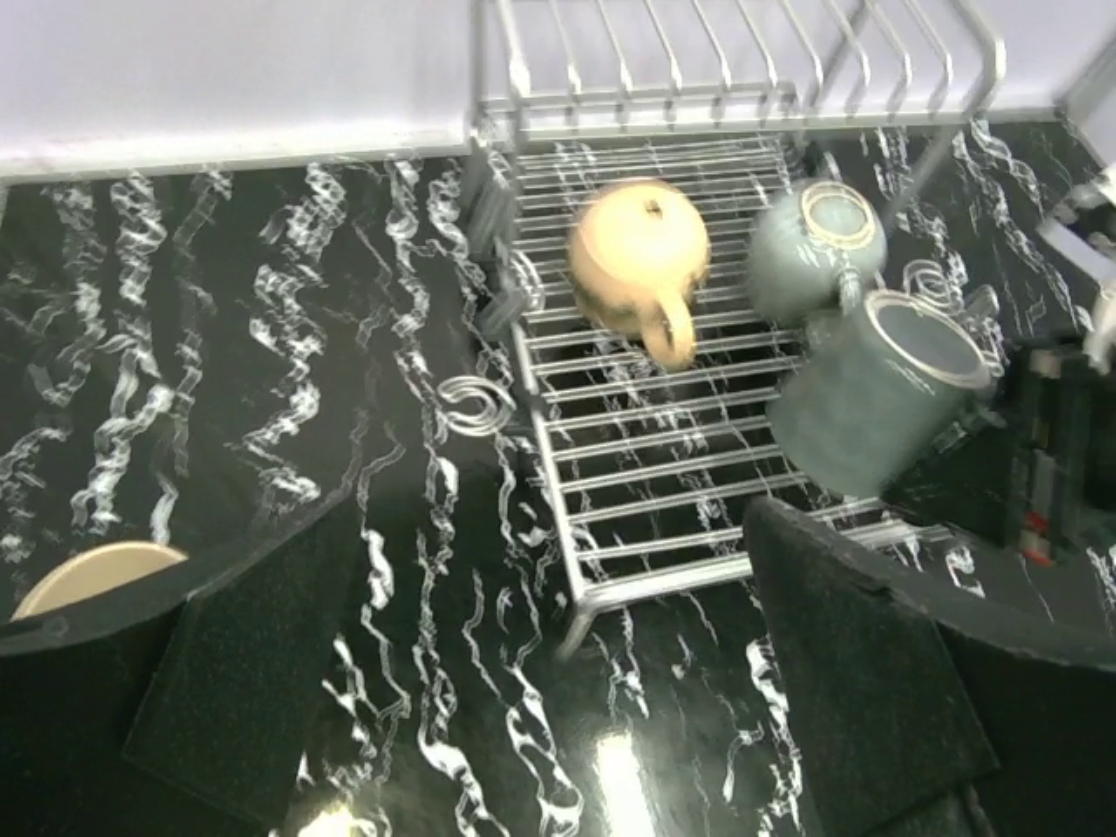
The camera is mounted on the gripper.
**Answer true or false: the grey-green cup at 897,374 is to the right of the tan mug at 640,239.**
true

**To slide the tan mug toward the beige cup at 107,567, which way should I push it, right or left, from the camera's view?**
left

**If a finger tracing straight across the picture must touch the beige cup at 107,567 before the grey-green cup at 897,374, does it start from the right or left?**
left

